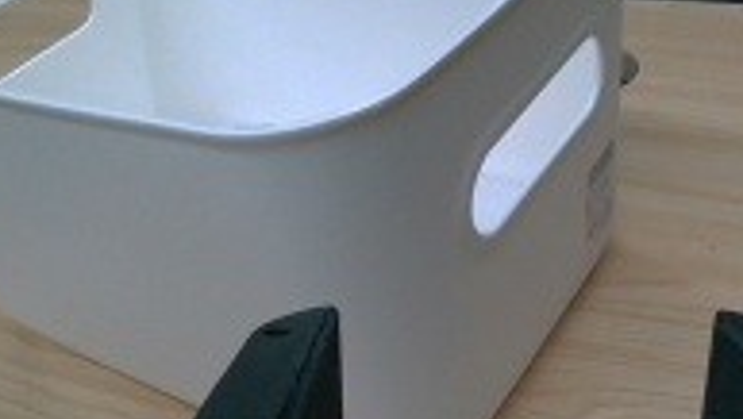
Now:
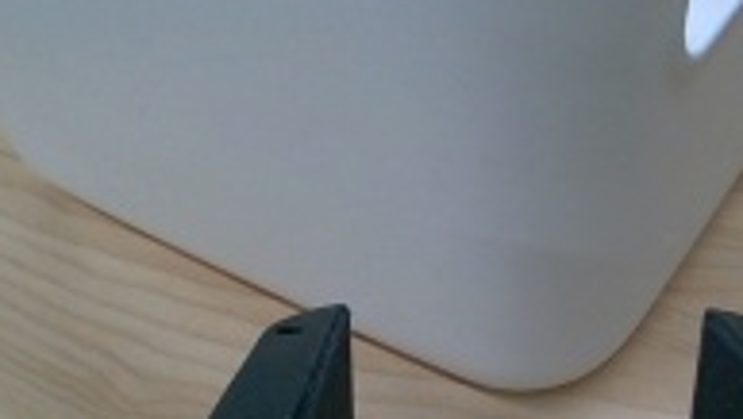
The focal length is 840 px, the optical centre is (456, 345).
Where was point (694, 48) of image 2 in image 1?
[486, 229]
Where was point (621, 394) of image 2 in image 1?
out of view
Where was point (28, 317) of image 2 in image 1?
out of view
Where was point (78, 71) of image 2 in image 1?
[46, 247]
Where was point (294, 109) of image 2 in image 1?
[206, 282]
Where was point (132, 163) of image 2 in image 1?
[89, 312]
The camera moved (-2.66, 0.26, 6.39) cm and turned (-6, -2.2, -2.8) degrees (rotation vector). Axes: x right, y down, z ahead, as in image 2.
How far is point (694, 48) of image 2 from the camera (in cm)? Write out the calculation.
Same point in image 1: (486, 229)
Lens distortion: small
With the camera's turn undone = (486, 229) rotated by (6, 2.2, 2.8) degrees = (527, 140)
Disparity in x = 527 − 694 = -167 px
Pixels from centre = 527 − 456 = 71 px
Depth = (focal length × move right − pixels from centre × move ahead) ÷ disparity = (840 × (-2.66) − 71 × 6.39) ÷ (-167) = (-2234.4 − 453.69) ÷ (-167) = -2688.09 ÷ (-167) = 16.1 cm
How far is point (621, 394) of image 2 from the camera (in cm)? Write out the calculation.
Same point in image 1: out of view, so can't triangulate
Depth ≈ 22.4 cm
